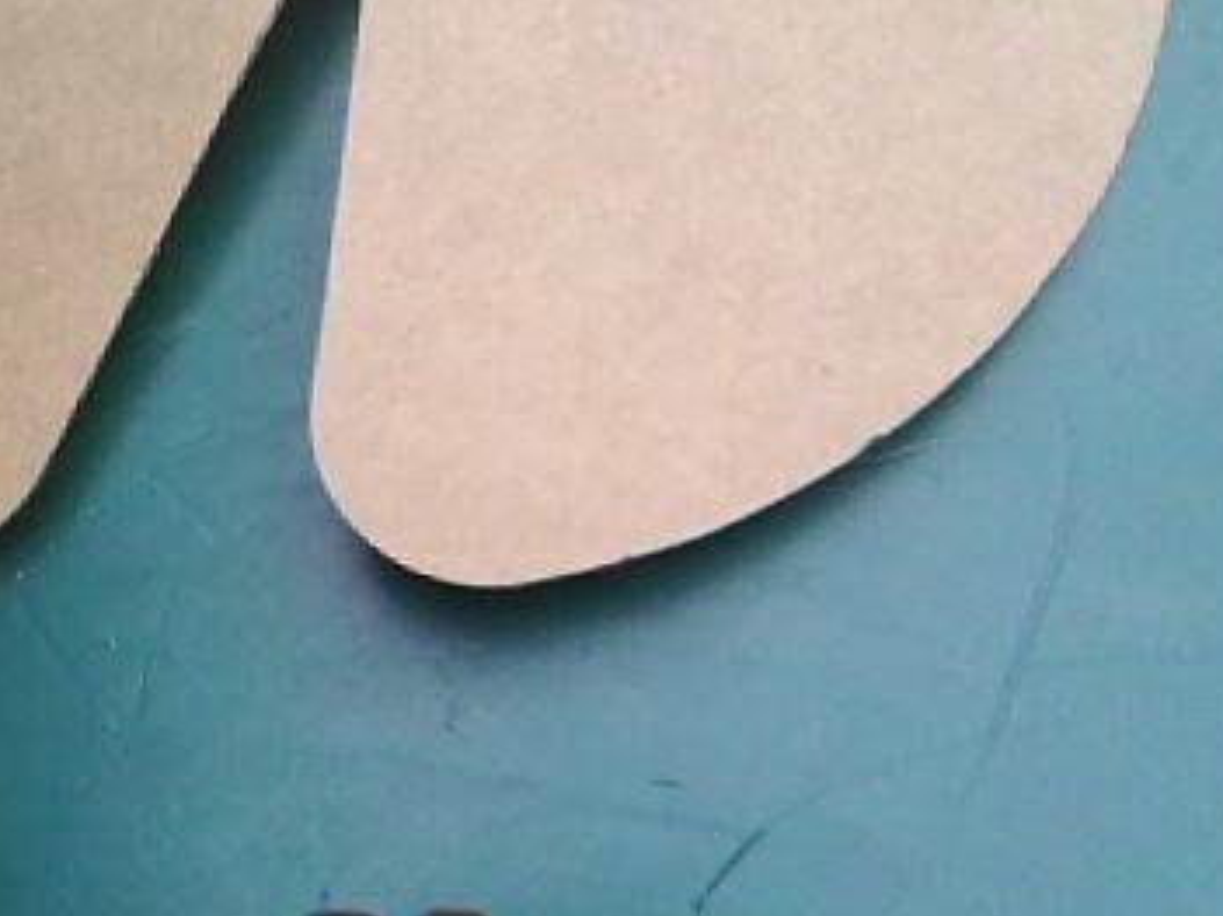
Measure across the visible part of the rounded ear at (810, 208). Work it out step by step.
Real size ≈ 8.9 cm
Opposite edges: (336, 208), (1095, 208)
Apparent size = 1095 − 336 = 759 px
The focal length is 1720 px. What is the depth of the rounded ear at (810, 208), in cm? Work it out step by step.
Depth = focal length × real size / apparent size = 1720 × 8.9 / 759 = 20.2 cm
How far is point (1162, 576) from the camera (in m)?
0.192
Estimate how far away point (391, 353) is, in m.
0.206
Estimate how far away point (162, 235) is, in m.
0.217
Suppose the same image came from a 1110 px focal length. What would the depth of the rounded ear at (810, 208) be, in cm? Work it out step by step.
Depth = focal length × real size / apparent size = 1110 × 8.9 / 759 = 13.0 cm
